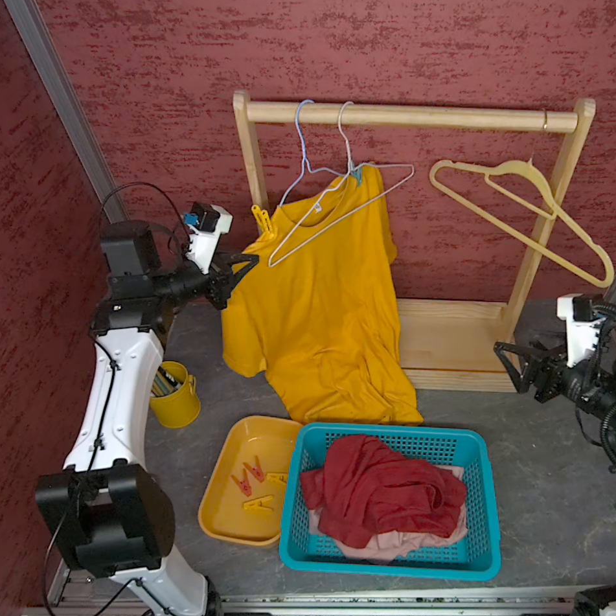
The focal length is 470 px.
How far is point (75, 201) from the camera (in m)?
0.916
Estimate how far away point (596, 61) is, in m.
0.810
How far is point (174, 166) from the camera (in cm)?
96.6
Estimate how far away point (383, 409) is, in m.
1.011
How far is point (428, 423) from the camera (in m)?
1.023
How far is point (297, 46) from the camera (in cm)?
78.8
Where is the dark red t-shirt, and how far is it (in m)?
(364, 493), 0.765 m
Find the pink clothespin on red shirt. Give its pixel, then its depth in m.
(258, 471), 0.924 m
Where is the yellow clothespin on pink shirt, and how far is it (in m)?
(257, 502), 0.885 m
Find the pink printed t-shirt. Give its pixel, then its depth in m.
(392, 546), 0.803 m
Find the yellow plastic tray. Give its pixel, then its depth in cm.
(243, 503), 88.1 cm
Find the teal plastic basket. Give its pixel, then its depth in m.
(469, 556), 0.825 m
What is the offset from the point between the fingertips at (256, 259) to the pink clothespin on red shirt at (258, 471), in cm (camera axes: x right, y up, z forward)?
-3.6, -38.6, 16.7
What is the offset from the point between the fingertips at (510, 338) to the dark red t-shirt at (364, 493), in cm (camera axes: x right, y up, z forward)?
-21.8, -25.1, 6.8
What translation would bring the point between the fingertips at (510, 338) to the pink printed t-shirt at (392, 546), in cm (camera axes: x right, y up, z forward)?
-17.0, -35.3, 10.6
